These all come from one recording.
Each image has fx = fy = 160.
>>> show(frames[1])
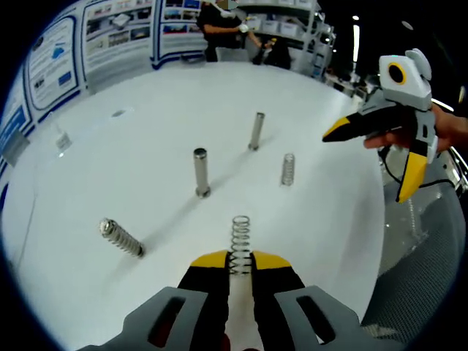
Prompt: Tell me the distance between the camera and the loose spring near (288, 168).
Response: 20.3 centimeters

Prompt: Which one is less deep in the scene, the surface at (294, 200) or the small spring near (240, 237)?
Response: the small spring near (240, 237)

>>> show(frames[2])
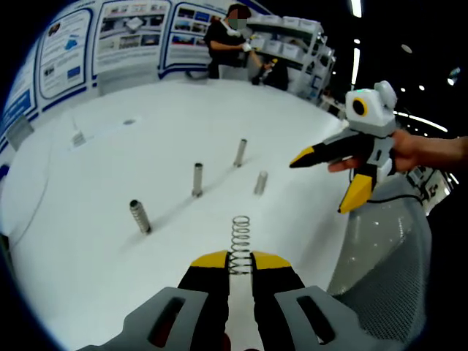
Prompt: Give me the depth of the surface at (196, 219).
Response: 20.7 centimeters

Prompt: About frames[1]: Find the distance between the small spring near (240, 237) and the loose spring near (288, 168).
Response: 11.5 centimeters

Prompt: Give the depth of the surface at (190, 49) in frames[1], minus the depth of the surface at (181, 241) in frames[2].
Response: 146.8 centimeters

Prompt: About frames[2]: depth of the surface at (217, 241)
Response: 19.1 centimeters

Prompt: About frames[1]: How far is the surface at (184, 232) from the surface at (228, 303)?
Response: 7.9 centimeters

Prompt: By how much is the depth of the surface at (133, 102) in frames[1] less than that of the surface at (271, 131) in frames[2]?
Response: 14.8 centimeters

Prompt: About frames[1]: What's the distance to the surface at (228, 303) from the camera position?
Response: 9.9 centimeters

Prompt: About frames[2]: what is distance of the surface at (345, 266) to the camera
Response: 18.8 centimeters

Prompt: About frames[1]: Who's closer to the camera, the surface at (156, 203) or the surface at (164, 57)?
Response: the surface at (156, 203)

